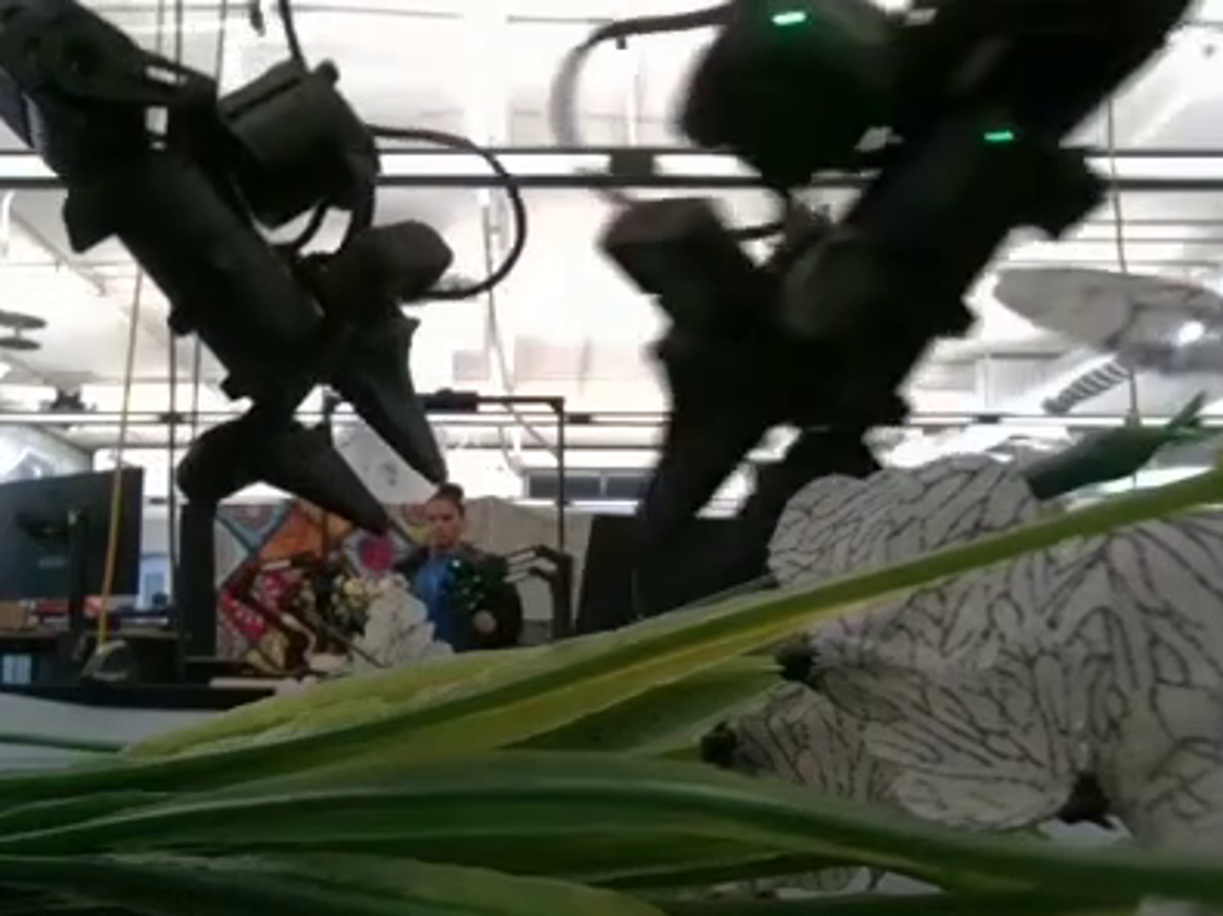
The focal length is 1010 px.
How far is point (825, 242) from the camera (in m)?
0.364
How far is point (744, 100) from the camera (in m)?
0.371
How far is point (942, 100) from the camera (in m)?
0.364
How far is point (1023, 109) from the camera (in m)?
0.353
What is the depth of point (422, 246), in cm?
44.9
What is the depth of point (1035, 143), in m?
0.352
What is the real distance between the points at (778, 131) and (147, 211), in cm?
28.7
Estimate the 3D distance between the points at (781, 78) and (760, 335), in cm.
10.4
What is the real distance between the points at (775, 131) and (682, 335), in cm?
9.3
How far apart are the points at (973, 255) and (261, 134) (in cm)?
33.1
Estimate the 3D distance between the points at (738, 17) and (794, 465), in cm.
16.1
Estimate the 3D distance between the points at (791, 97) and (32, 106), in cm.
33.8
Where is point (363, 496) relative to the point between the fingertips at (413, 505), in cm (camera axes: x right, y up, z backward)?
-2.7, 0.6, -1.6
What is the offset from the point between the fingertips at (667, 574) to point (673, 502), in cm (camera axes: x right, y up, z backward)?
-0.1, 2.4, 2.0
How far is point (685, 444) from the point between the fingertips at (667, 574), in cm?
4.7
